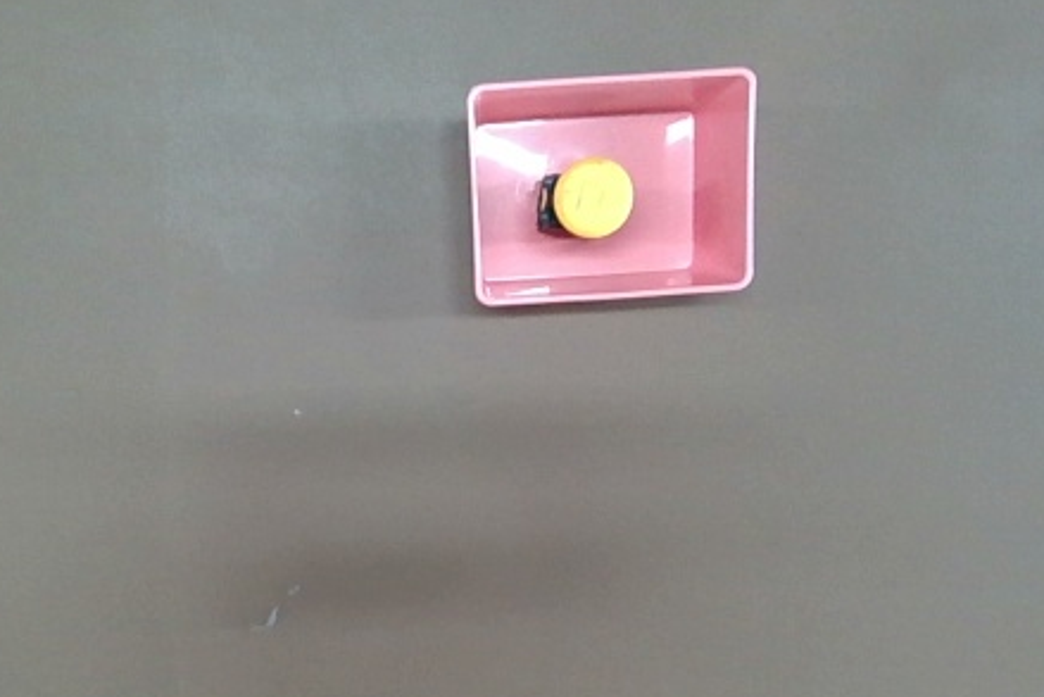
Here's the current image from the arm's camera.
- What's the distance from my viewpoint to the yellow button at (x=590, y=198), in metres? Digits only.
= 0.454
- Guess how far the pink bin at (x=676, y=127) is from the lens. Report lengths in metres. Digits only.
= 0.522
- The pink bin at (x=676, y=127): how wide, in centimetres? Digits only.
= 15.2
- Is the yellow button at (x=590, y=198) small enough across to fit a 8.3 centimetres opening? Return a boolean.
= True
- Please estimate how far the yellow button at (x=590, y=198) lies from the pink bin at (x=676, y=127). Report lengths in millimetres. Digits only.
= 112
